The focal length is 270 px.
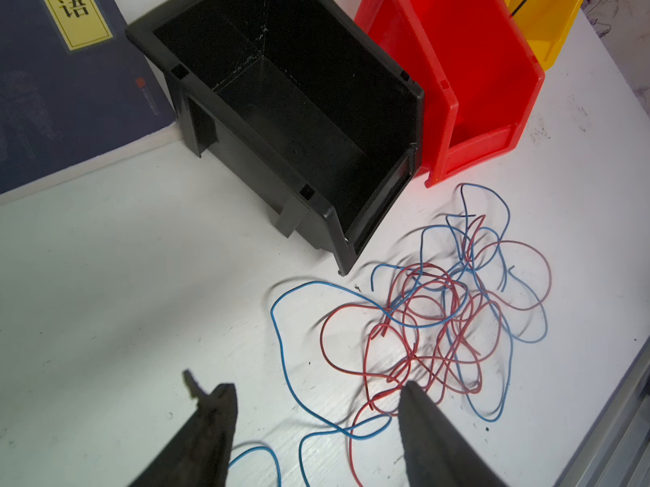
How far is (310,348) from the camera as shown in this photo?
210mm

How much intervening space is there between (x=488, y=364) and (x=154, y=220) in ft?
1.000

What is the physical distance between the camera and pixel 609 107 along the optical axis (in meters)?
0.412

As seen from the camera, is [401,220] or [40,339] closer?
[40,339]

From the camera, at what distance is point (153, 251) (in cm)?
18.9

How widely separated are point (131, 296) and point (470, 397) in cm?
28.1

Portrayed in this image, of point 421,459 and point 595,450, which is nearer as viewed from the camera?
point 421,459

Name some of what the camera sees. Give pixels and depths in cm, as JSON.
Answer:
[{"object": "red bin", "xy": [483, 84], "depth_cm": 28.0}, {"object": "black bin", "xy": [229, 114], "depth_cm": 14.4}]

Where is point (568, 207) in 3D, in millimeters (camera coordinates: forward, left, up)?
(338, -295, 42)

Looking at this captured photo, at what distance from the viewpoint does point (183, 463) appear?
0.062 metres

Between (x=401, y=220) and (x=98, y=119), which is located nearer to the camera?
(x=98, y=119)

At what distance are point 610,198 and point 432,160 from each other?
1.043 feet

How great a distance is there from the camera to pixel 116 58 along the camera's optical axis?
0.195 metres

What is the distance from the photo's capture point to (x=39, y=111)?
17.6 cm

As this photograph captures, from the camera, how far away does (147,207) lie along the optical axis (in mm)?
193

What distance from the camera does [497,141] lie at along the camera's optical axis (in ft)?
0.854

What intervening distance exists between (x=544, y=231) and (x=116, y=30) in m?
0.443

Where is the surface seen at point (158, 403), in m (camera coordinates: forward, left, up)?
(0.174, 0.107, -0.096)
